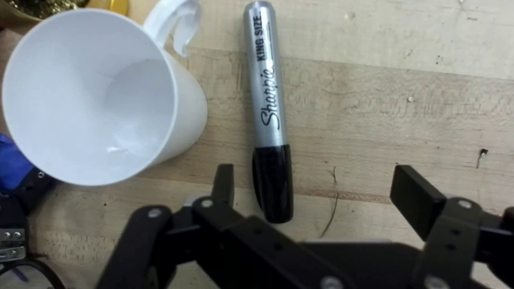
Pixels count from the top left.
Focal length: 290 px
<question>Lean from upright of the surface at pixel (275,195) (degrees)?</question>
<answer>Approximately 85°.</answer>
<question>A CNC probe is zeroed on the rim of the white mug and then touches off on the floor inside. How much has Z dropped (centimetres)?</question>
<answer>Approximately 7.4 centimetres.</answer>
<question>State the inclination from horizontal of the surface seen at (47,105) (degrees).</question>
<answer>Approximately 89°.</answer>
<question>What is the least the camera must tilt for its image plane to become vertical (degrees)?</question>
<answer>Approximately 86°.</answer>
